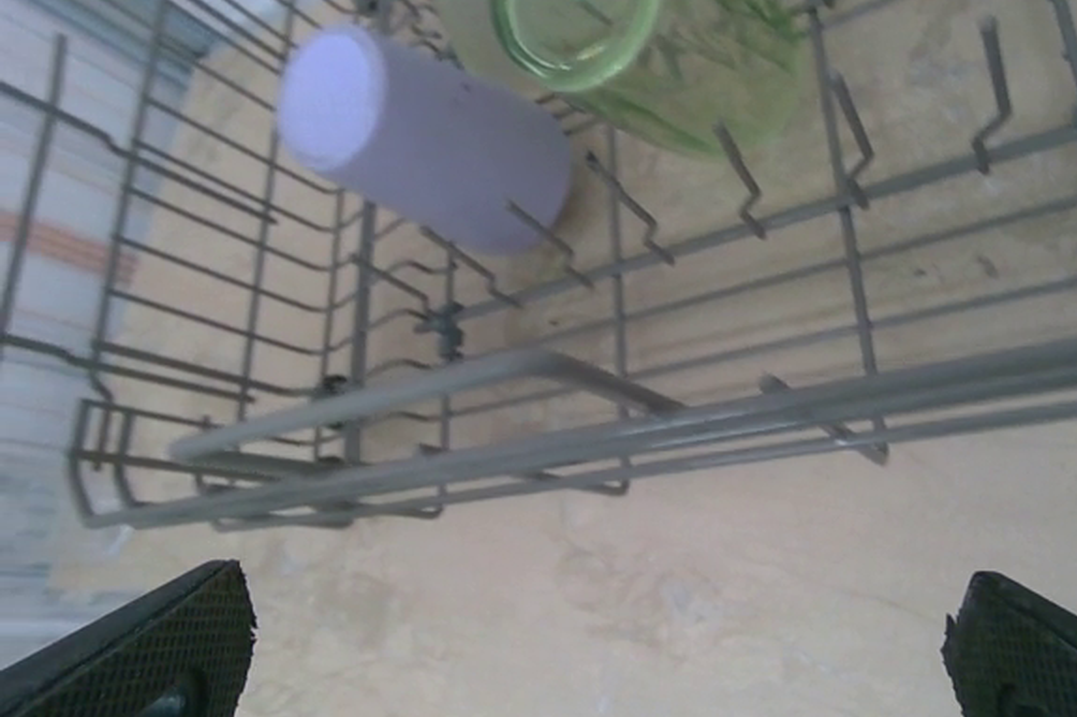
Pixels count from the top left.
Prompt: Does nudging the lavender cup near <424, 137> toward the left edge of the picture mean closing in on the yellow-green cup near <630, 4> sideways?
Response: No.

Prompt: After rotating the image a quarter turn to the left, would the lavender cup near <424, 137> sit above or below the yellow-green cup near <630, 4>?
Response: Below.

